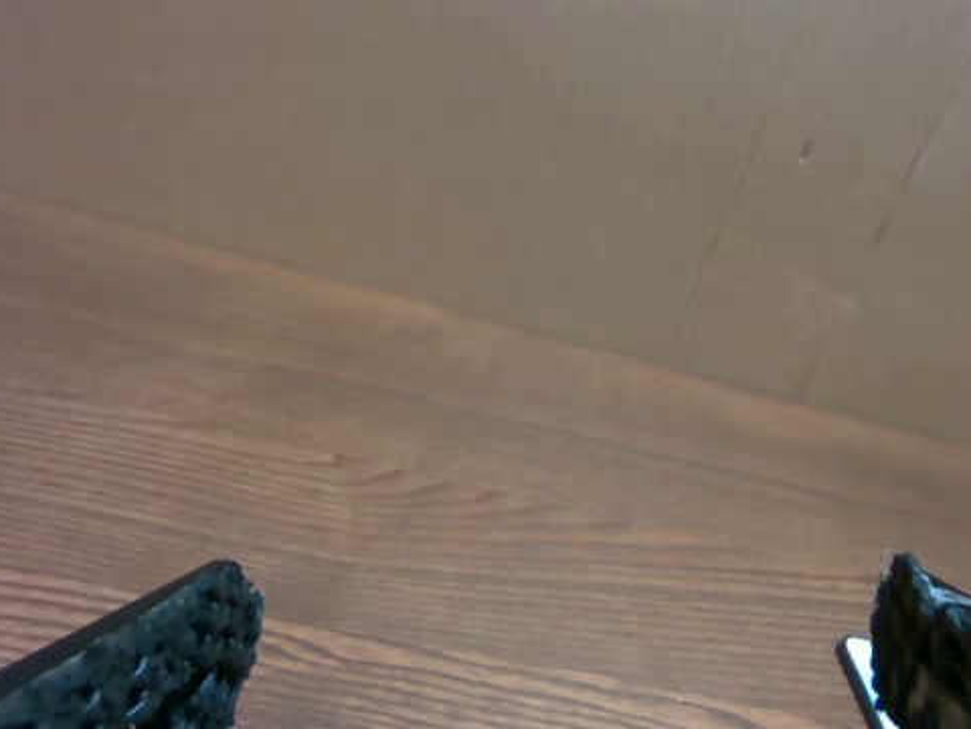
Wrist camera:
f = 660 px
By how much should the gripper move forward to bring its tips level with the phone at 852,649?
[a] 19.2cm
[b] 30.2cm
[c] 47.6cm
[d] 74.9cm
[a] 19.2cm
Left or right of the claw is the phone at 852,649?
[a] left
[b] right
[b] right
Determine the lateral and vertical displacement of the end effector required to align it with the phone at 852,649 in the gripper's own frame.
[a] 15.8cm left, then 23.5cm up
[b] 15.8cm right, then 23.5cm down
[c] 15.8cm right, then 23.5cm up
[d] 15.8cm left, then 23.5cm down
[b] 15.8cm right, then 23.5cm down
